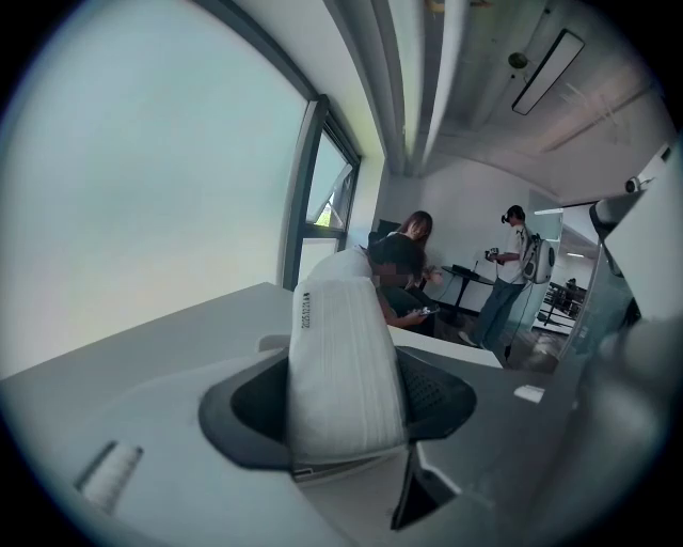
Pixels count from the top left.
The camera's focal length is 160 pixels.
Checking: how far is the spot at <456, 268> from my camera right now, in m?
2.011m.
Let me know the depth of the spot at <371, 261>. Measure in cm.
Approximately 78.2cm.
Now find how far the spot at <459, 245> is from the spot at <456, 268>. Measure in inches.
Around 16.0in.
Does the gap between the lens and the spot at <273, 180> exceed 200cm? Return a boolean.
false
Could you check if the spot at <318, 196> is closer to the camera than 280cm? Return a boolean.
true
